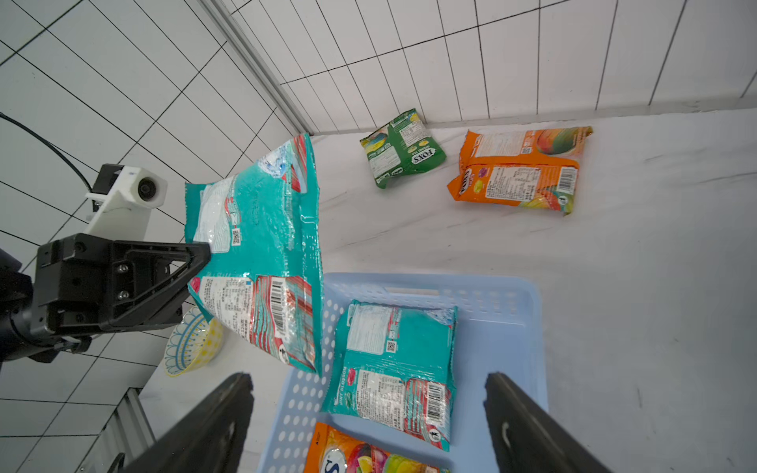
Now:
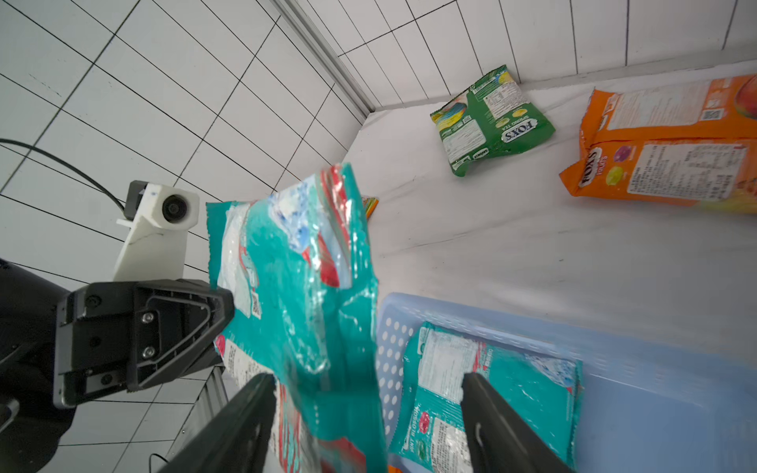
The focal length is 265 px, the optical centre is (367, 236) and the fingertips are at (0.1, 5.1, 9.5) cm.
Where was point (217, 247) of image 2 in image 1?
[194, 215]
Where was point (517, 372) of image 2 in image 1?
[417, 321]
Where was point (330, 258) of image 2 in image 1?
[296, 176]
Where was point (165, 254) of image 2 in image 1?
[130, 227]
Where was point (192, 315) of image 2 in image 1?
[160, 273]
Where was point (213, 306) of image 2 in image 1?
[192, 253]
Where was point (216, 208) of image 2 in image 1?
[193, 187]
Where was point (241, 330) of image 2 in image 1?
[219, 264]
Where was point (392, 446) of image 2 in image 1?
[324, 406]
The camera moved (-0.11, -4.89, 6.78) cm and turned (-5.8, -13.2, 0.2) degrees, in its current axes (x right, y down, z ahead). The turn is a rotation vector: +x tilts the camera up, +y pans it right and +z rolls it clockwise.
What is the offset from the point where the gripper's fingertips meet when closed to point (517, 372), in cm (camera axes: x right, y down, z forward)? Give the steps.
In image 1: (417, 321)
Lens distortion: small
With the camera's turn undone = (417, 321) rotated by (5.8, 13.2, -0.2) degrees = (482, 297)
Shift in y = 297 − 372 = -75 px
Pixels from centre = 297 − 236 = 61 px
Depth = (focal length × move down − pixels from centre × move ahead) / shift = (265 × (-4.89) − 61 × 6.78) / (-75) = (-1295.85 − 413.58) / (-75) = -1709.43 / (-75) = 22.8 cm
Right of the camera ≈ 13.0 cm
Down from the camera ≈ 10.9 cm
From the fingertips = (right, down, depth) − fingertips = (13.0, 10.9, 22.8) − (0.1, 5.1, 9.5) = (12.9, 5.8, 13.3) cm
Between the fingers? no
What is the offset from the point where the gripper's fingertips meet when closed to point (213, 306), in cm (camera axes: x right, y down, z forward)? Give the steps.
In image 1: (192, 253)
Lens distortion: small
With the camera's turn undone = (192, 253) rotated by (5.8, 13.2, -0.2) degrees = (269, 226)
Shift in y = 226 − 306 = -80 px
Pixels from centre = 226 − 236 = -10 px
Depth = (focal length × move down − pixels from centre × move ahead) / shift = (265 × (-4.89) − (-10) × 6.78) / (-80) = (-1295.85 − (-67.8)) / (-80) = -1228.05 / (-80) = 15.4 cm
Right of the camera ≈ -9.0 cm
Down from the camera ≈ 3.8 cm
From the fingertips = (right, down, depth) − fingertips = (-9.0, 3.8, 15.4) − (0.1, 5.1, 9.5) = (-9.1, -1.3, 5.9) cm
Between the fingers? no
